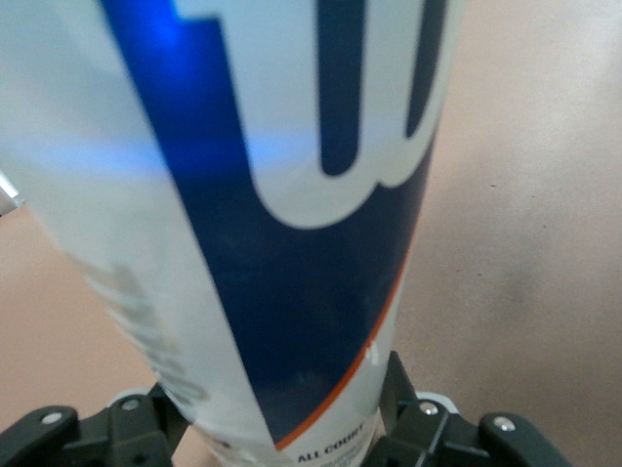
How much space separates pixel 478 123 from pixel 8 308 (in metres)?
0.40

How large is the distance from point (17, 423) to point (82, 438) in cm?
1.7

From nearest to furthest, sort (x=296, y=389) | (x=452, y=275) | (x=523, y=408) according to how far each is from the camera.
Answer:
(x=296, y=389), (x=523, y=408), (x=452, y=275)

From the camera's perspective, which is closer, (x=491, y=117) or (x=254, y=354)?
(x=254, y=354)

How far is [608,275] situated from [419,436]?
0.19 metres

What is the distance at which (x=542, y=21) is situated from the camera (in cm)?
48.8

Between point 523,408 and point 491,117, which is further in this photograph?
point 491,117

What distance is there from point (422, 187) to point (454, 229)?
0.21 meters

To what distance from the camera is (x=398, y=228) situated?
2.61 inches

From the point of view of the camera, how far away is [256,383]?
76mm

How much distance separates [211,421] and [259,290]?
2.13 inches

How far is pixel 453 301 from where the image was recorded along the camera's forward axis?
22.0 centimetres

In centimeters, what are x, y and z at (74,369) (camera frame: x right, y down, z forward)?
(-13.7, 7.9, 21.8)

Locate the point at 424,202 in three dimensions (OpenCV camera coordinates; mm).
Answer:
(84, -23, 281)

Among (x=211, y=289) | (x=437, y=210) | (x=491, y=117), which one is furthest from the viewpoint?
(x=491, y=117)

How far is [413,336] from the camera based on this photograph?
20.8 centimetres

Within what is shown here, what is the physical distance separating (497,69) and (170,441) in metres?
0.46

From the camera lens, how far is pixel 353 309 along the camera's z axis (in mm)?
70

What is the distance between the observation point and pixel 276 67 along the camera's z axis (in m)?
0.04

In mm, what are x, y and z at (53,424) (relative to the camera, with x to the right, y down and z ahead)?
(-69, 51, 100)

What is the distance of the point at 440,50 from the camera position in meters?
0.05

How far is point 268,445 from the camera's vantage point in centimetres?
9.8

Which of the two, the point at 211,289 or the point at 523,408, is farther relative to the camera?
the point at 523,408
